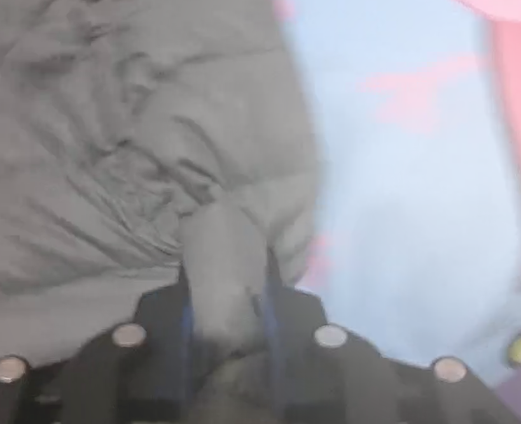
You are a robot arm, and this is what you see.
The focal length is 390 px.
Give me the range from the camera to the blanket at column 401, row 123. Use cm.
14.0cm
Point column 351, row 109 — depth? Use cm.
14.5cm
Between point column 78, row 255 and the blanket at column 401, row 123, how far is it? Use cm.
12.8cm
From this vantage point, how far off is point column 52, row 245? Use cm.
12.8cm
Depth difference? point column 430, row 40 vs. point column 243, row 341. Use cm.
5.3cm
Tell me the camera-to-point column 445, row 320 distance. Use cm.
12.2cm
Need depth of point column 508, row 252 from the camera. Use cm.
12.3cm
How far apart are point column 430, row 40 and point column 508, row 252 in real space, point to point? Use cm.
10.0cm
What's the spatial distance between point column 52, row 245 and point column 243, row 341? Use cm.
7.7cm
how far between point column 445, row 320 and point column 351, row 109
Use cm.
8.6cm
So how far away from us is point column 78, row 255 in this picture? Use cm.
12.7cm
